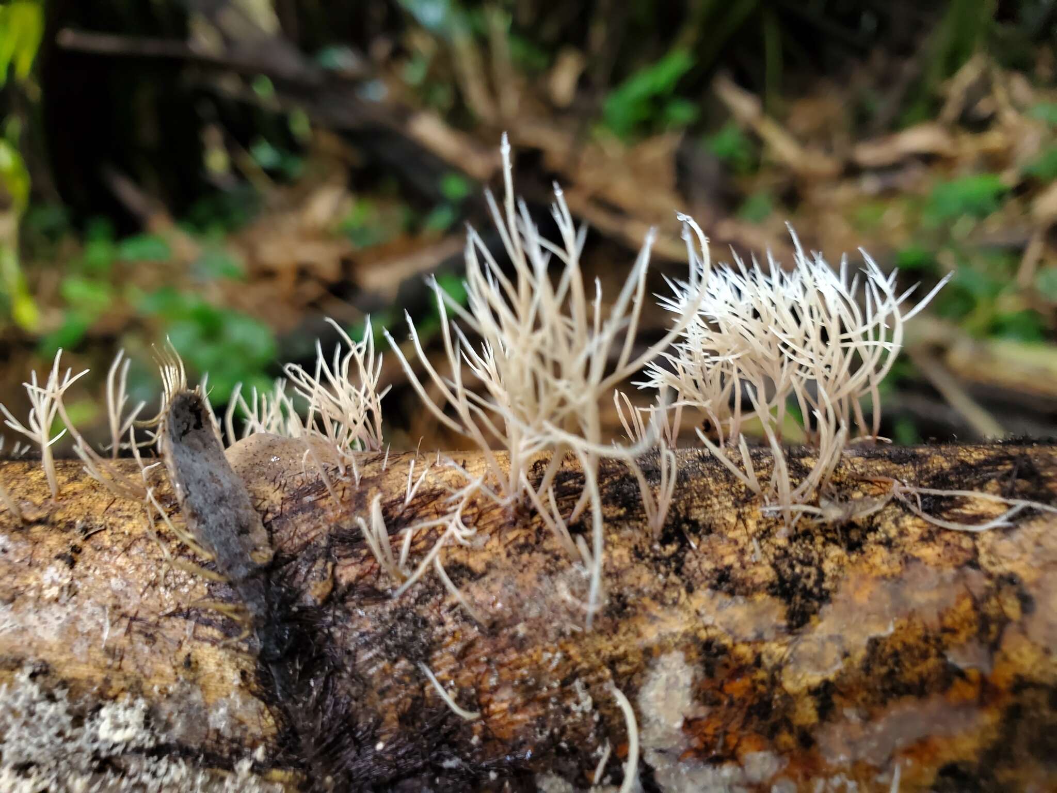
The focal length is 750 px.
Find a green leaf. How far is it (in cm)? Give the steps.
Position in the image: (644, 92)
Opposite edges: (607, 126), (688, 52)
Apparent size = sqrt((688 - 607)^2 + (126 - 52)^2) = 110 px
True size ≈ 6.0 cm
Depth = focal length * true size / apparent size = 750 * 6.0 / 110 = 40.9 cm
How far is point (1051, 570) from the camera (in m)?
0.136
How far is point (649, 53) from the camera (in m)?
0.449
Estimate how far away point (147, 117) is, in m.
0.443
